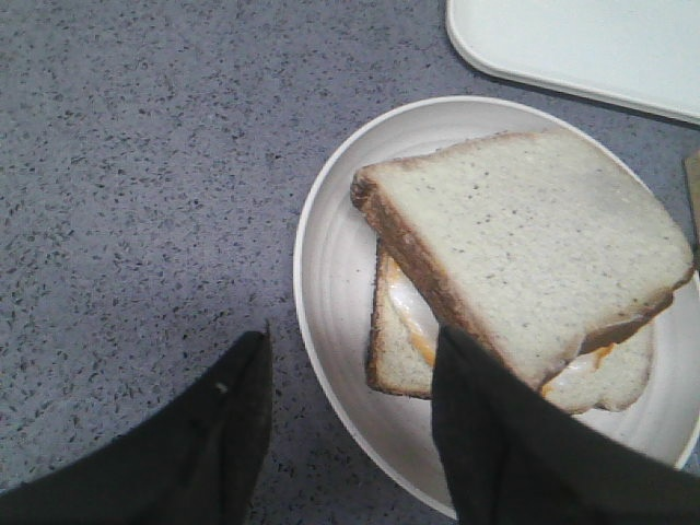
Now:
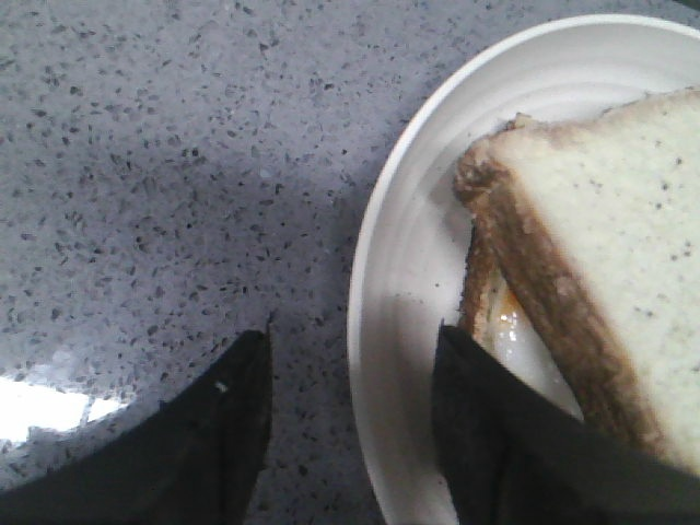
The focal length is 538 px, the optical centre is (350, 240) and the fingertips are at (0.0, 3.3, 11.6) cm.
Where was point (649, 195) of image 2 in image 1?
[464, 191]
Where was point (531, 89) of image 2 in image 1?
[406, 146]
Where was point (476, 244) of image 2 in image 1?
[378, 241]
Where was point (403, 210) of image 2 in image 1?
[329, 224]
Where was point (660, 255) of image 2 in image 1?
[469, 221]
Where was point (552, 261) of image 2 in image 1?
[401, 226]
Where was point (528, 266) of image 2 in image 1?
[392, 233]
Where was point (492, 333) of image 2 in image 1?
[387, 287]
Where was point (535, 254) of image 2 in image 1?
[393, 225]
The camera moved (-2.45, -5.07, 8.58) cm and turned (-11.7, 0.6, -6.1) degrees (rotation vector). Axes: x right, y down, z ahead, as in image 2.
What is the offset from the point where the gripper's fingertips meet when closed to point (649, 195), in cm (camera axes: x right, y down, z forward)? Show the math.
Same point in image 1: (464, 191)
Lens distortion: small
Corrected for the turn = (464, 191) rotated by (11.7, -0.6, 6.1) degrees = (473, 90)
Shift in x = 473 − 649 = -176 px
Pixels from centre = 473 − 350 = 123 px
Depth = (focal length × move right − pixels from centre × move ahead) / shift = (538 × (-2.45) − 123 × 8.58) / (-176) = (-1318.1 − 1055.34) / (-176) = -2373.44 / (-176) = 13.5 cm
Right of the camera = (x − centre x) × depth / focal length = (649 − 350) × 13.5 / 538 = 7.5 cm
Down from the camera = (y − centre y) × depth / focal length = (195 − 240) × 13.5 / 538 = -1.1 cm
Offset = (right, down, depth) − fingertips = (7.5, -1.1, 13.5) − (0.0, 3.3, 11.6) = (7.5, -4.4, 1.9) cm
Would closing now pinch that exact spot? no
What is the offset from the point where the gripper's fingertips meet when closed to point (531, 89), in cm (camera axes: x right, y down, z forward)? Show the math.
Same point in image 1: (406, 146)
Lens distortion: small
Corrected for the turn = (406, 146) rotated by (11.7, -0.6, 6.1) degrees = (420, 34)
Shift in x = 420 − 531 = -111 px
Pixels from centre = 420 − 350 = 70 px
Depth = (focal length × move right − pixels from centre × move ahead) / shift = (538 × (-2.45) − 70 × 8.58) / (-111) = (-1318.1 − 600.6) / (-111) = -1918.7 / (-111) = 17.3 cm
Right of the camera = (x − centre x) × depth / focal length = (531 − 350) × 17.3 / 538 = 5.8 cm
Down from the camera = (y − centre y) × depth / focal length = (89 − 240) × 17.3 / 538 = -4.9 cm
Offset = (right, down, depth) − fingertips = (5.8, -4.9, 17.3) − (0.0, 3.3, 11.6) = (5.8, -8.2, 5.7) cm
Would closing now pinch that exact spot? no
